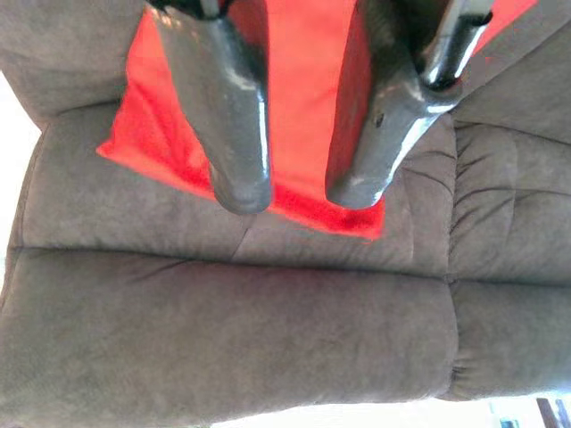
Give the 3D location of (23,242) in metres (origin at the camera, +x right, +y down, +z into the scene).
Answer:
(-0.326, 0.035, 0.432)

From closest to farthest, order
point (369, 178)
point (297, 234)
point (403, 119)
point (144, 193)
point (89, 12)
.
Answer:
point (403, 119) → point (369, 178) → point (89, 12) → point (144, 193) → point (297, 234)

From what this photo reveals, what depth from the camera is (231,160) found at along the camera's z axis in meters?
0.070

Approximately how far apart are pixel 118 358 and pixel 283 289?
21.8cm

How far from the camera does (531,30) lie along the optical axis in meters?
0.517

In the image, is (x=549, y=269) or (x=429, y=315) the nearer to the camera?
(x=429, y=315)

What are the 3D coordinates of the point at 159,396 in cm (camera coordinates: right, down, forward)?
(-15.2, 21.3, 41.2)

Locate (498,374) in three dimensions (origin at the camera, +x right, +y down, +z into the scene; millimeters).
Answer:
(375, 289, 634)

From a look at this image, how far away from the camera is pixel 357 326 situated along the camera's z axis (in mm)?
517

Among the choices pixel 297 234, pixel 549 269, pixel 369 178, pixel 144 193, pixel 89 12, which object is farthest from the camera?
pixel 549 269

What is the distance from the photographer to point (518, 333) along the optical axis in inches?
25.54

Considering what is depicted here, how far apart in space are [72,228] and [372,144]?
1.504 ft

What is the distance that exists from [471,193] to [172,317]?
23.41 inches

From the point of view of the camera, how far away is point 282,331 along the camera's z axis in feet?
1.541

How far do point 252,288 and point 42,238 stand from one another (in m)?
0.265

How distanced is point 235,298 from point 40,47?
0.363 metres

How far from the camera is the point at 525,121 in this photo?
0.709 metres

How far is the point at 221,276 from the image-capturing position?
47.2 centimetres

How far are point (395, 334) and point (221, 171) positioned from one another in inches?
21.16

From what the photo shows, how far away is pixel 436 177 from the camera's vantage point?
0.660 meters

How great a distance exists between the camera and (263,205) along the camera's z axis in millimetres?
96

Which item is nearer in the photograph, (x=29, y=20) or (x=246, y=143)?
(x=246, y=143)
